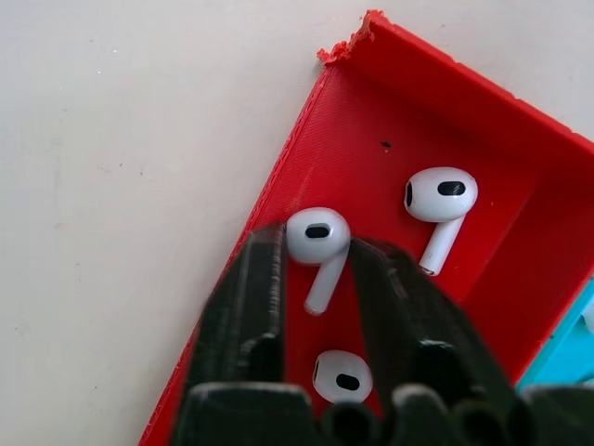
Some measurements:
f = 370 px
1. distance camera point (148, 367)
The depth is 109 millimetres.
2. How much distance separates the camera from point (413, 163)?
99 millimetres.
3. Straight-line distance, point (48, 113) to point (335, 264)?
Approximately 85 millimetres.
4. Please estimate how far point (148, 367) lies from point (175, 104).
It comes to 76 millimetres.
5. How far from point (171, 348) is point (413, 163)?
About 87 millimetres apart.
